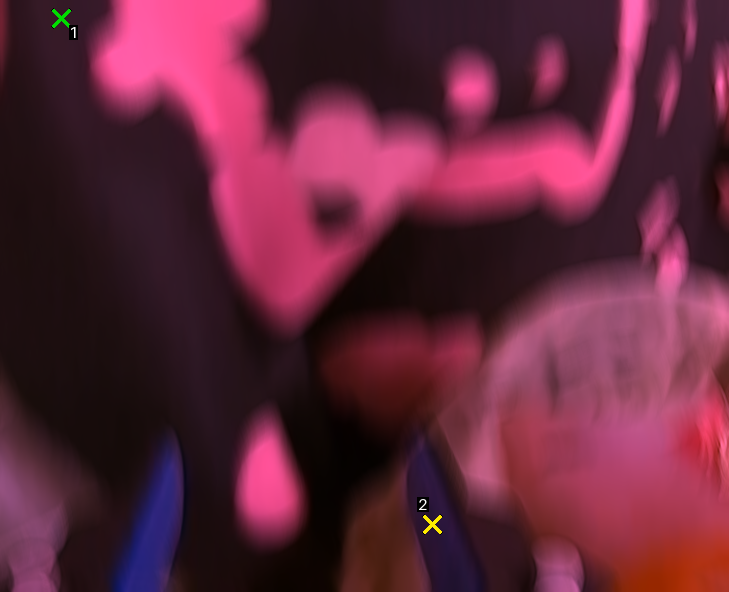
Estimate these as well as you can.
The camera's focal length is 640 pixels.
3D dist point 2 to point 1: 16.1 centimeters.
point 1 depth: 15.5 centimeters.
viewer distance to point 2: 10.3 centimeters.
